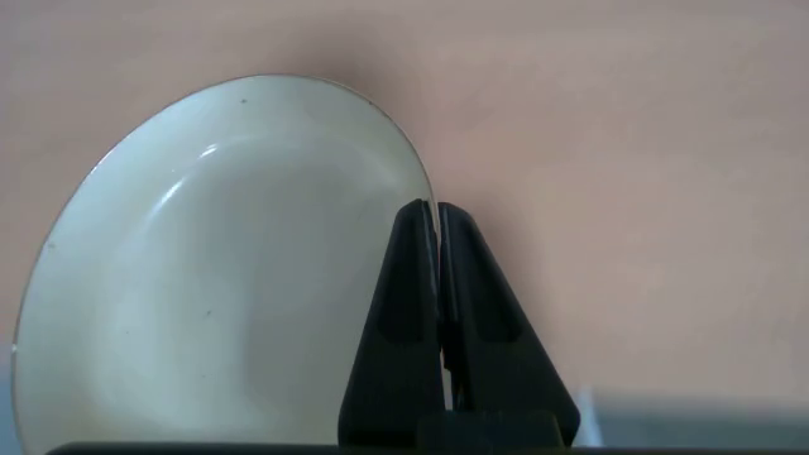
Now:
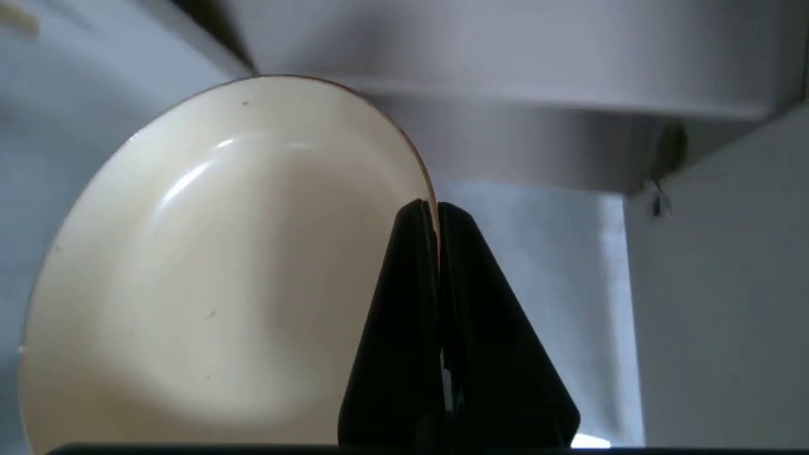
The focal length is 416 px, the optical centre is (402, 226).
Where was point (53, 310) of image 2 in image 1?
moved
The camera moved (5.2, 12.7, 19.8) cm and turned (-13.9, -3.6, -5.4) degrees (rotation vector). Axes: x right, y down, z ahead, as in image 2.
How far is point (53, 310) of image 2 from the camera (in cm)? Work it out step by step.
In image 1: it moved, so can't triangulate
Estimated depth ≈ 13.2 cm
